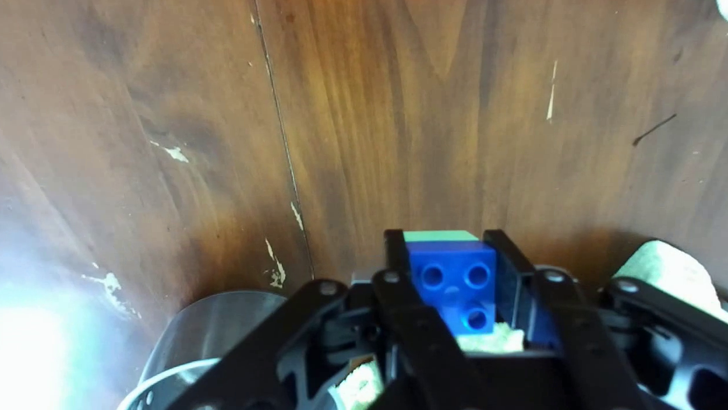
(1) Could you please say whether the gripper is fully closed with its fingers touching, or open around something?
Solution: Open around a blue block
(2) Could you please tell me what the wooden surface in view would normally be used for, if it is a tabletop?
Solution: Placing things on
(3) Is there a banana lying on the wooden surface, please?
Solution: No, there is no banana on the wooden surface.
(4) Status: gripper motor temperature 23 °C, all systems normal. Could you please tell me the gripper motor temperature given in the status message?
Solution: The gripper motor temperature is 23 °C.
(5) Does the camera see the surface at (688,34) from a shorter distance than the spot at (454,286)? Return a boolean.
Solution: false
